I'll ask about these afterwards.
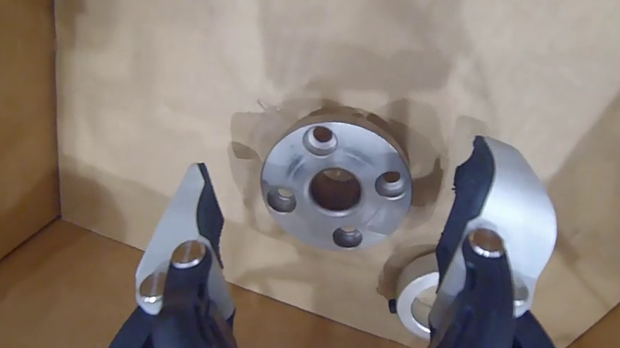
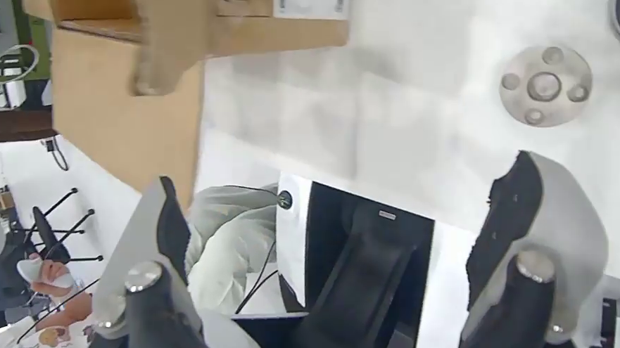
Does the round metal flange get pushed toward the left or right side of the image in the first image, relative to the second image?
Left
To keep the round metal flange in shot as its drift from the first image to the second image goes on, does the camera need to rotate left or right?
Right
